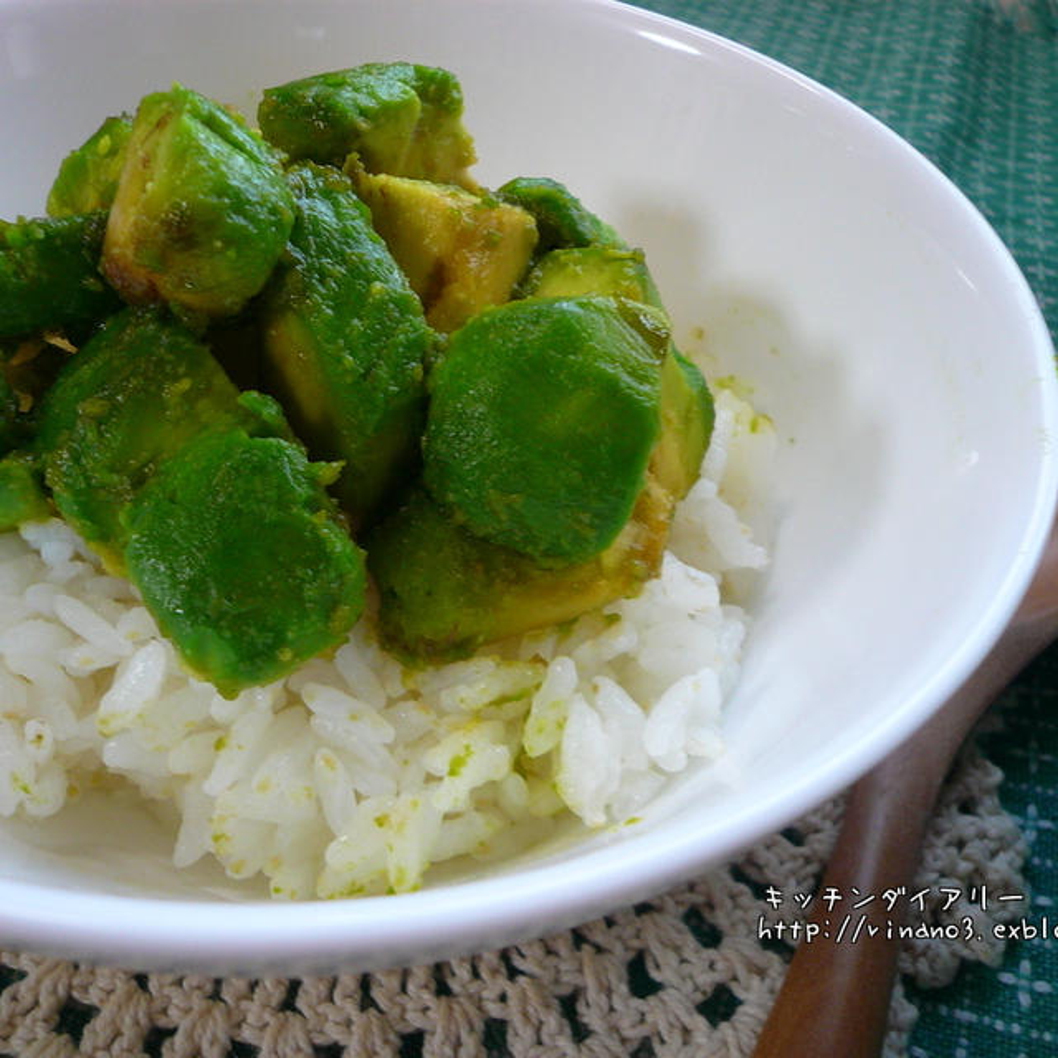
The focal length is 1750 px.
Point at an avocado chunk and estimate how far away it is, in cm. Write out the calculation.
Location: (346, 344)
Edges: (316, 166), (376, 513)
Apparent size = √((376 - 316)² + (513 - 166)²) = 352 px
True size ≈ 3.3 cm
Depth = focal length × true size / apparent size = 1750 × 3.3 / 352 = 16.4 cm
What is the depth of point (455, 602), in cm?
16.4
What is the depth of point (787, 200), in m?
0.21
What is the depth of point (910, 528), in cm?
17.4
